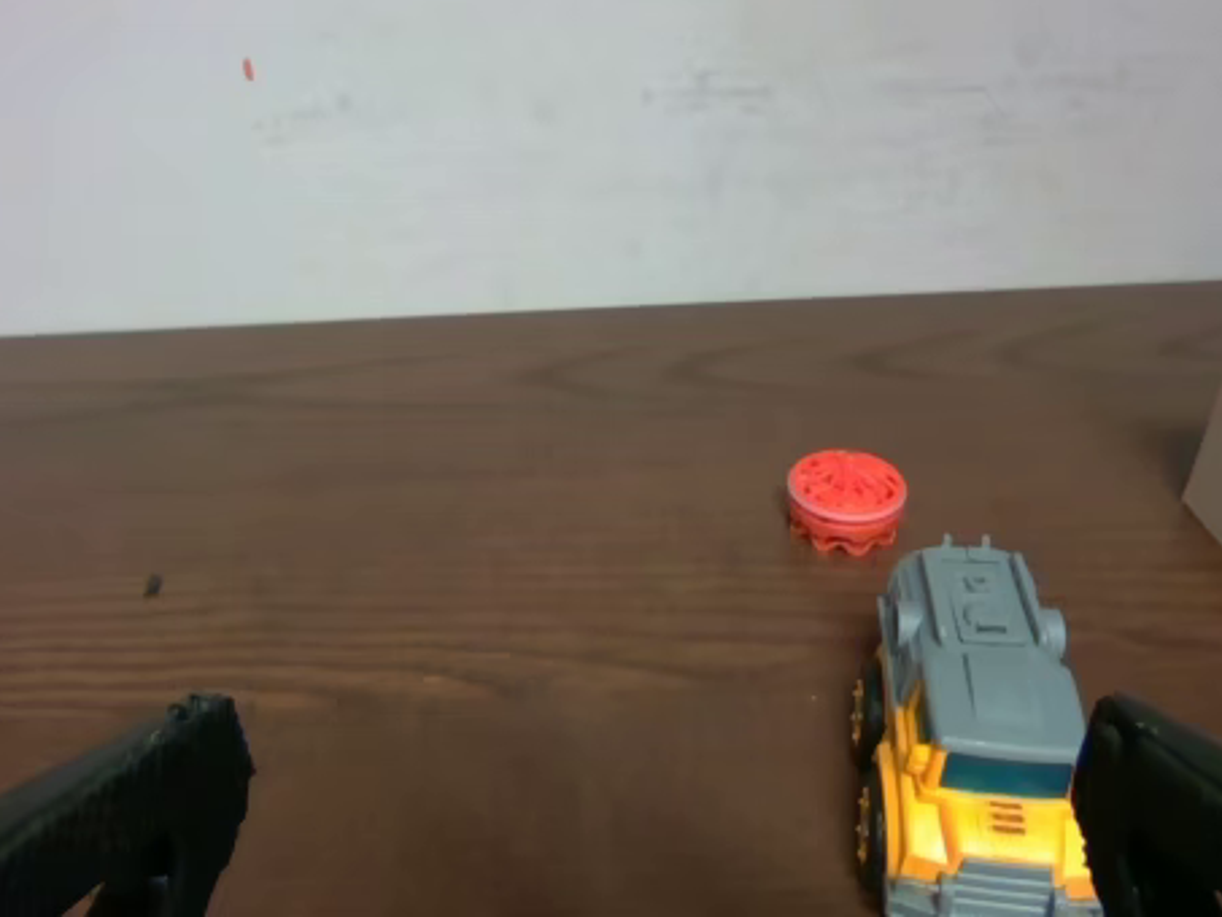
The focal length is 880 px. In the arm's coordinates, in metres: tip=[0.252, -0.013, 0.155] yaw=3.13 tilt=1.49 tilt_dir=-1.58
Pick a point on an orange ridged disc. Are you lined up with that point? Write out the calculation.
Orange ridged disc: at (848, 500)
Spot straight below the gripper: below the picture
Gap right in the picture ≈ 0.085 m
Gap up in the picture ≈ 0.249 m
Picture right, in the arm's axes = (cos(yaw), sin(yaw)) = (cos(3.13), sin(3.13)) = (-1.000, 0.012)
Picture up, in the arm's axes = (-sin(yaw), cos(yaw)) = (-0.012, -1.000)
Move = gap right × picture right + gap up × picture up = 0.085 × (-1.000, 0.012) + 0.249 × (-0.012, -1.000) = (-0.088, -0.248) m
Target = tip + move = (0.252, -0.013) + (-0.088, -0.248) = (0.164, -0.261) m
Distance to move = √((-0.088)² + (-0.248)²) = 0.263 m
Lined up (within 0.02 m)? 0.263 ≥ 0.02, so no
